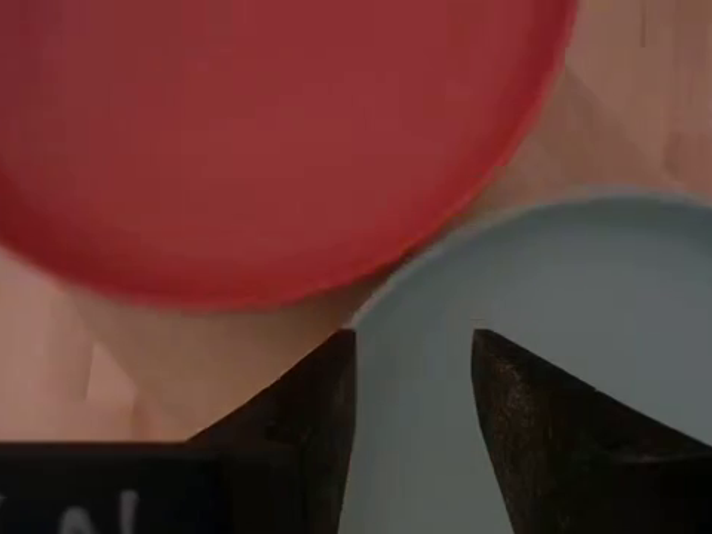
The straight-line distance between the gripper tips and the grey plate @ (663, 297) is 10.0 cm.
